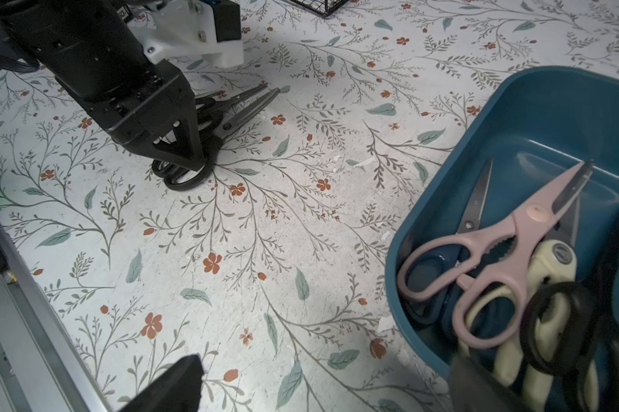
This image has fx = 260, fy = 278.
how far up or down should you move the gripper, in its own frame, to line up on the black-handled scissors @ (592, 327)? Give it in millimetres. down 43 millimetres
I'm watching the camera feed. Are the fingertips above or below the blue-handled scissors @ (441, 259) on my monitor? below
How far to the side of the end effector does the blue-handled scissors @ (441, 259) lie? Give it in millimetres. right 90 millimetres
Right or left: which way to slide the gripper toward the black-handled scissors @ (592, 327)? right
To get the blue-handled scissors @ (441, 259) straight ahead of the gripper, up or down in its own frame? down
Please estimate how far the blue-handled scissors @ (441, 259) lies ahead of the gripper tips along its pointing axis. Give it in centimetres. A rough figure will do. 11 centimetres
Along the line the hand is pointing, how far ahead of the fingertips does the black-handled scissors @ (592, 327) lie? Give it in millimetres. 60 millimetres
